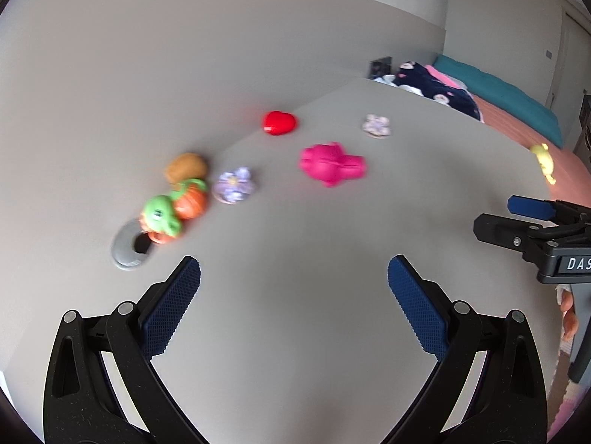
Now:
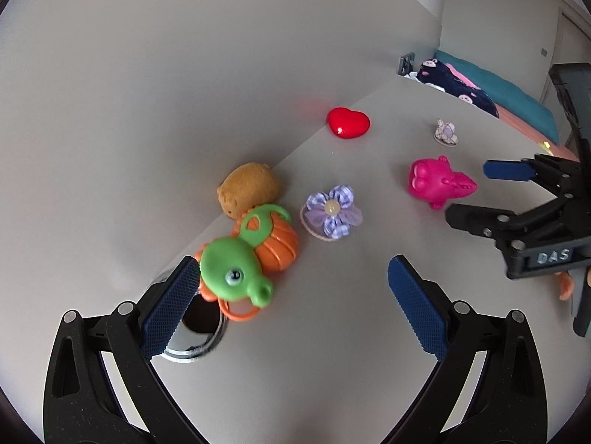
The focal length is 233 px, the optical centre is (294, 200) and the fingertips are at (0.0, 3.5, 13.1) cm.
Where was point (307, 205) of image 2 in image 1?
[218, 180]
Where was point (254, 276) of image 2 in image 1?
[168, 216]
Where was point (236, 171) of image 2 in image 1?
[178, 157]
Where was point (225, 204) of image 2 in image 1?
[168, 178]
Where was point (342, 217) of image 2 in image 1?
[237, 188]
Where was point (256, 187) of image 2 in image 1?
[188, 168]
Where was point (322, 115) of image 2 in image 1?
[259, 118]
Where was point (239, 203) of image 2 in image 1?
[176, 177]
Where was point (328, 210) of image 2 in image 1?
[229, 183]
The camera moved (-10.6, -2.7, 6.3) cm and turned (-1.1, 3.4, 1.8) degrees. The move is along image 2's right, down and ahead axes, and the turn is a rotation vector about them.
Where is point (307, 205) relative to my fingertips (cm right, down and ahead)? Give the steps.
Same point in image 1: (218, 180)
Lens distortion: small
Without the rotation = (218, 180) rotated by (1.1, -3.4, -1.8) degrees = (202, 178)
Shift in x = 202 - 307 = -105 px
Pixels from centre = 202 - 294 = -92 px
Depth = (focal length × move right - pixels from centre × move ahead) / shift = (233 × (-10.6) - (-92) × 6.3) / (-105) = (-2469.8 - (-579.6)) / (-105) = -1890.2 / (-105) = 18.0 cm
Right of the camera = (x - centre x) × depth / focal length = (307 - 294) × 18.0 / 233 = 1.0 cm
Down from the camera = (y - centre y) × depth / focal length = (205 - 200) × 18.0 / 233 = 0.4 cm
Offset = (right, down, depth) - fingertips = (1.0, 0.4, 18.0) - (0.0, 3.5, 13.1) = (1.0, -3.1, 4.9) cm
If I closed now, would that point be between the fingertips? no
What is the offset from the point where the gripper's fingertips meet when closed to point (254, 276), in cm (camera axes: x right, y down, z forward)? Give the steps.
Same point in image 1: (168, 216)
Lens distortion: too large to triangulate
Depth ≈ 12.2 cm
Right of the camera ≈ -2.3 cm
Down from the camera ≈ 4.2 cm
Offset = (right, down, depth) - fingertips = (-2.3, 4.2, 12.2) - (0.0, 3.5, 13.1) = (-2.3, 0.7, -0.9) cm
If I closed now, would that point be between the fingertips? maybe
